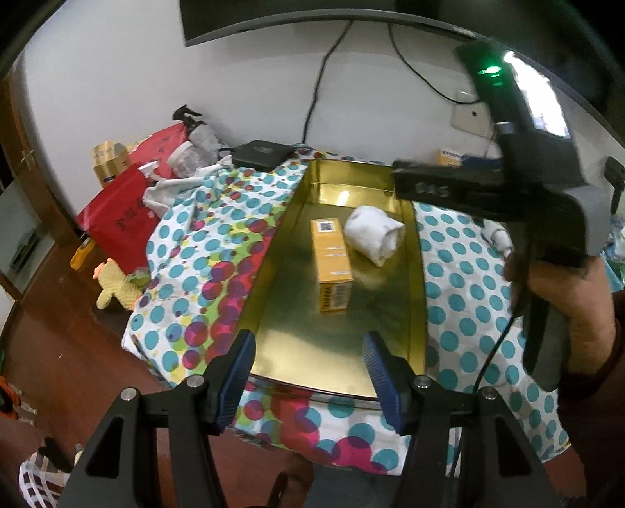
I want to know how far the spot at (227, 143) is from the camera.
approx. 526mm

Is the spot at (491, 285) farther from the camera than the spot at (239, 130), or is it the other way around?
the spot at (239, 130)

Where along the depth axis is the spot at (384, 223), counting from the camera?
approx. 253mm

